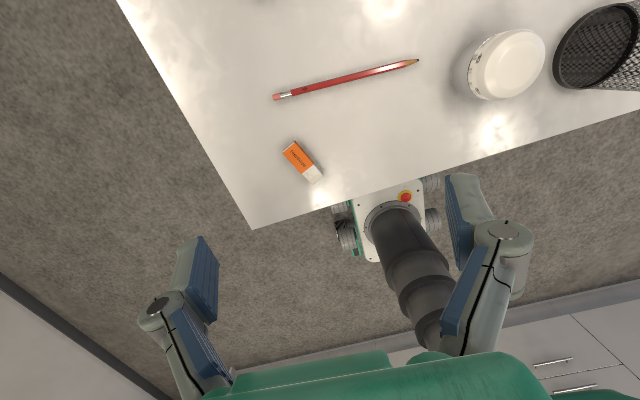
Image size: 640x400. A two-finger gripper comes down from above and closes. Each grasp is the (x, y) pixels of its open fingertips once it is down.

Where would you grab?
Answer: [[482, 108], [506, 19]]

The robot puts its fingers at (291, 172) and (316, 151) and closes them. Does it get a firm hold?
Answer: Yes

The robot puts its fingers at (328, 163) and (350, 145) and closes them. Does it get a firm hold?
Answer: No

